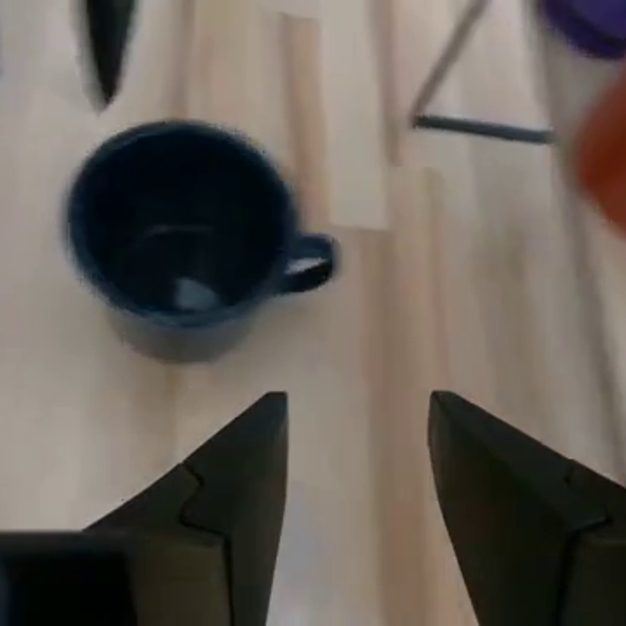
[request] Hey, how wide's the dark navy mug at 192,249?
[reply] About 3.8 in.
[request] Need depth of the dark navy mug at 192,249 from the camera.
[reply] About 13.4 in.
